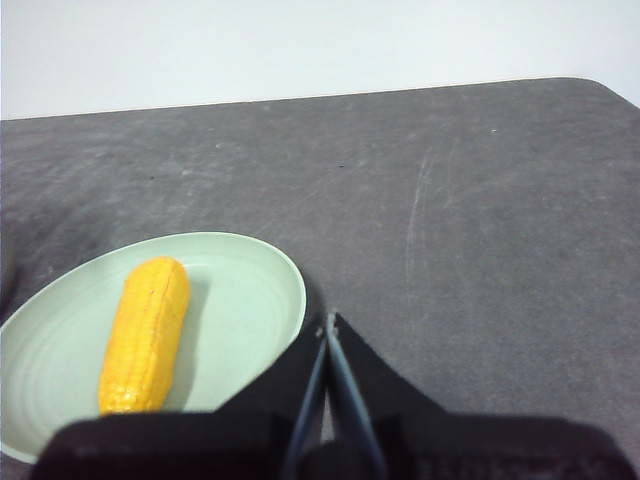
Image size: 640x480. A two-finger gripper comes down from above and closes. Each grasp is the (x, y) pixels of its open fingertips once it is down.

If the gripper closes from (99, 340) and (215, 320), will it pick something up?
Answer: Yes

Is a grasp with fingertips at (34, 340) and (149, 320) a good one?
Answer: No

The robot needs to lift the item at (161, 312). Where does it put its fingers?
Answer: [[105, 340], [206, 356]]

